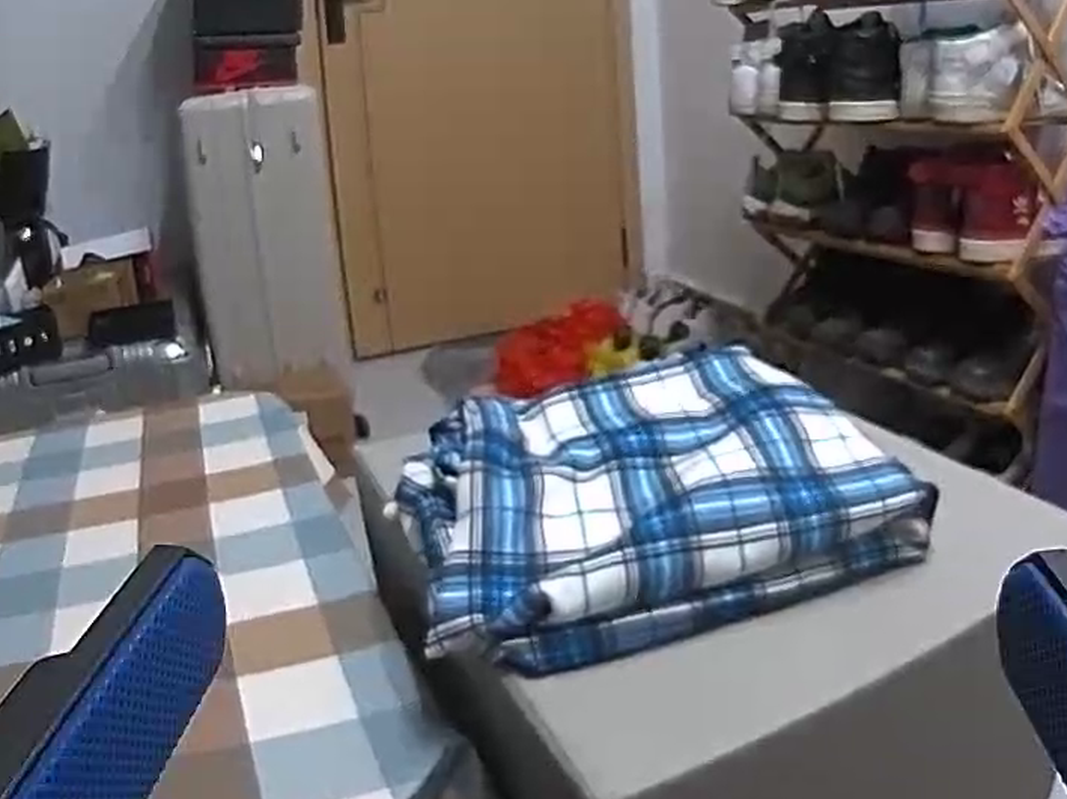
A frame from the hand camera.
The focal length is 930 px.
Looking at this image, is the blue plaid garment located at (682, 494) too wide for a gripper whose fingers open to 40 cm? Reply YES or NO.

NO

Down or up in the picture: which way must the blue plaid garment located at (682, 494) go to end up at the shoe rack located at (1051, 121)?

up

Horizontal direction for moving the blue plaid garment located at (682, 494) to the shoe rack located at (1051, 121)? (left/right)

right

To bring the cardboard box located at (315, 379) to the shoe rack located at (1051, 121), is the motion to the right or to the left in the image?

right

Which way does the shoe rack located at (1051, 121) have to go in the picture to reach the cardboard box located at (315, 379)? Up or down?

down

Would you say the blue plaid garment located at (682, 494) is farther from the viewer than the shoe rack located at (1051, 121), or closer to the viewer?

closer

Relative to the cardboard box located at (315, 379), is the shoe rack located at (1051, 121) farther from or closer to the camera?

closer

